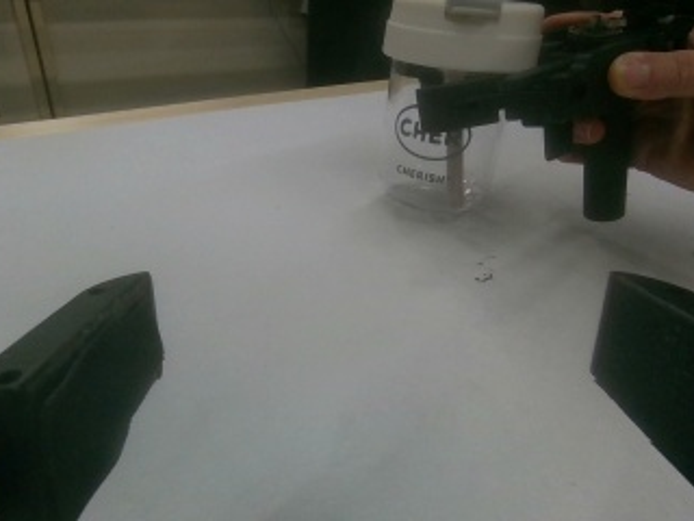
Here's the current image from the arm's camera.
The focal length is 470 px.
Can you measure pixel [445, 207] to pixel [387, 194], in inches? 2.0 inches
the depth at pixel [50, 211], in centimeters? 26.6 centimeters
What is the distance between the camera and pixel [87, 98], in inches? 55.3 inches
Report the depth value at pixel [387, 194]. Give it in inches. 13.0 inches
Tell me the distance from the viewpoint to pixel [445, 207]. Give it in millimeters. 293 millimeters
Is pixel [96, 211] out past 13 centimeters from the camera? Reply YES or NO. YES
